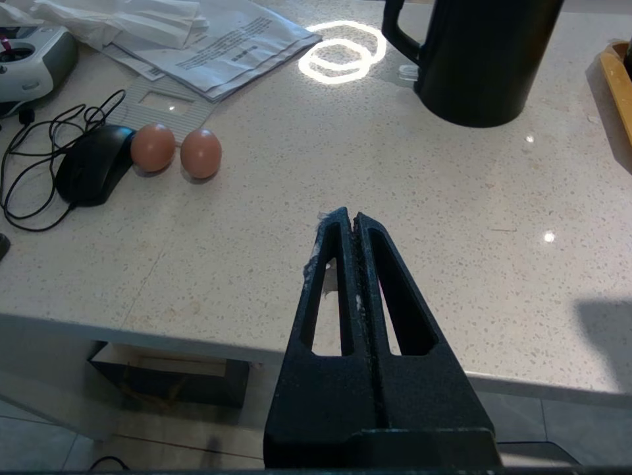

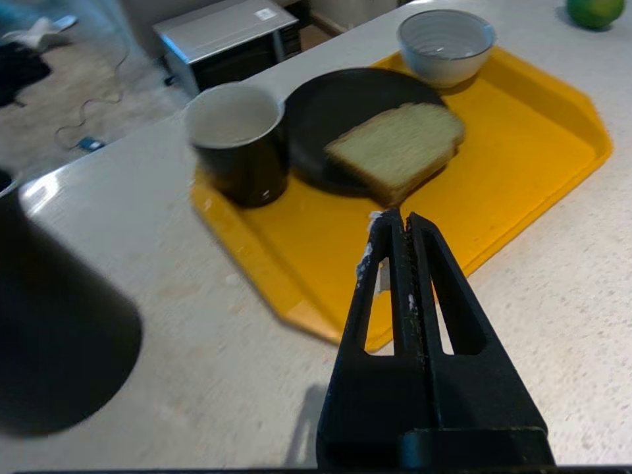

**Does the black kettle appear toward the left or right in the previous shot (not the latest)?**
Right.

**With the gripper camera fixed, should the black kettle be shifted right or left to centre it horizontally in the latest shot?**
Right.

